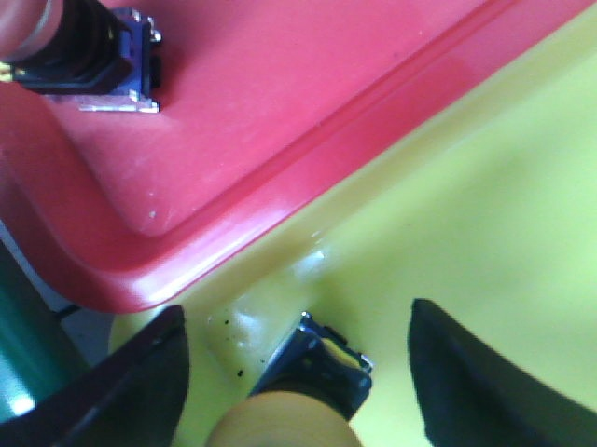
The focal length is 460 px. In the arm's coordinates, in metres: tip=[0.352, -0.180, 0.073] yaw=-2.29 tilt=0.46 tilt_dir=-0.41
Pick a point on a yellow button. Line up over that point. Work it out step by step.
Yellow button: at (294, 414)
Where the gripper would land: (323, 309)
Offset right in the picture ≈ -0.001 m
Offset up in the picture ≈ -0.013 m
Picture right, in the arm's axes = (cos(yaw), sin(yaw)) = (cos(-2.29), sin(-2.29)) = (-0.659, -0.752)
Picture up, in the arm's axes = (-sin(yaw), cos(yaw)) = (0.752, -0.659)
Move = offset right × picture right + offset up × picture up = -0.001 × (-0.659, -0.752) + (-0.013) × (0.752, -0.659) = (-0.009, 0.009) m
New position = tip + move = (0.352, -0.180) + (-0.009, 0.009) = (0.343, -0.171) m
Length of the move = √((-0.009)² + 0.009²) = 0.013 m
Already lined up (within 0.02 m)? 0.013 < 0.02, so yes
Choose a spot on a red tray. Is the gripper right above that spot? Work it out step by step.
Red tray: at (280, 112)
Where the gripper would land: (323, 309)
Offset right in the picture ≈ -0.014 m
Offset up in the picture ≈ 0.074 m
Picture right, in the arm's axes = (cos(yaw), sin(yaw)) = (cos(-2.29), sin(-2.29)) = (-0.659, -0.752)
Picture up, in the arm's axes = (-sin(yaw), cos(yaw)) = (0.752, -0.659)
Move = offset right × picture right + offset up × picture up = -0.014 × (-0.659, -0.752) + 0.074 × (0.752, -0.659) = (0.065, -0.038) m
New position = tip + move = (0.352, -0.180) + (0.065, -0.038) = (0.417, -0.218) m
Length of the move = √(0.065² + (-0.038)²) = 0.075 m
Lined up (within 0.02 m)? 0.075 ≥ 0.02, so no
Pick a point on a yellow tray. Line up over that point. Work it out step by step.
Yellow tray: at (466, 205)
Where the gripper would land: (323, 309)
Offset right in the picture ≈ 0.052 m
Offset up in the picture ≈ 0.036 m
Picture right, in the arm's axes = (cos(yaw), sin(yaw)) = (cos(-2.29), sin(-2.29)) = (-0.659, -0.752)
Picture up, in the arm's axes = (-sin(yaw), cos(yaw)) = (0.752, -0.659)
Move = offset right × picture right + offset up × picture up = 0.052 × (-0.659, -0.752) + 0.036 × (0.752, -0.659) = (-0.007, -0.063) m
New position = tip + move = (0.352, -0.180) + (-0.007, -0.063) = (0.345, -0.243) m
Length of the move = √((-0.007)² + (-0.063)²) = 0.063 m
Already lined up (within 0.02 m)? 0.063 ≥ 0.02, so no
